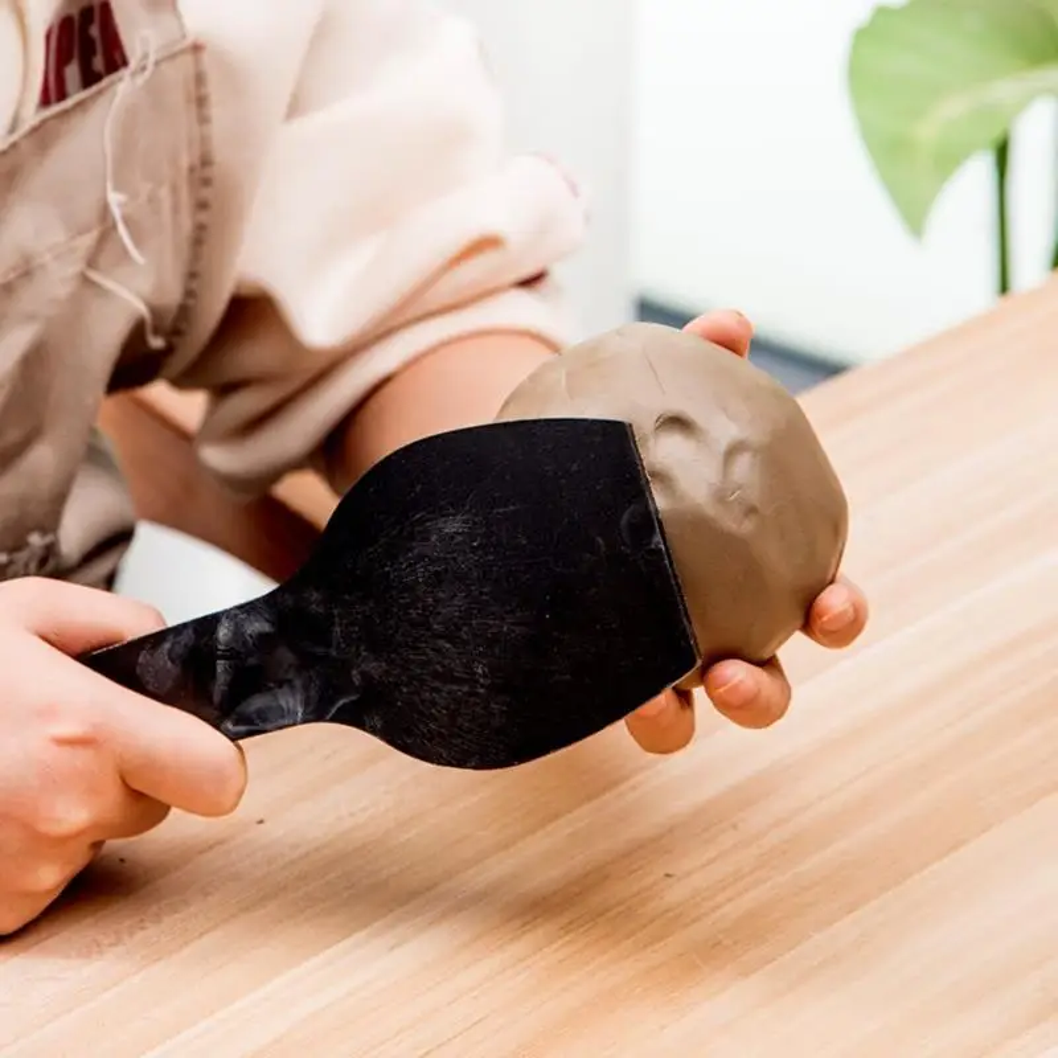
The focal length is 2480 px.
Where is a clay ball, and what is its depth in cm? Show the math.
Location: (712, 476)
Edge pixels: (609, 333), (807, 614)
Apparent size = √((807 − 609)² + (614 − 333)²) = 344 px
Physical size ≈ 8.4 cm
Distance = focal length × physical size ÷ apparent size = 2480 × 8.4 ÷ 344 = 60.6 cm
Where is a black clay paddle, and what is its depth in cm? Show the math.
Location: (452, 603)
Edge pixels: (119, 683), (664, 545)
Apparent size = √((664 − 119)² + (683 − 545)²) = 562 px
Physical size ≈ 13.6 cm
Distance = focal length × physical size ÷ apparent size = 2480 × 13.6 ÷ 562 = 60.0 cm
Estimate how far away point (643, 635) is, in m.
0.589
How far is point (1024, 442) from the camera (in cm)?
78.5
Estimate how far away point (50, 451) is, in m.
0.788
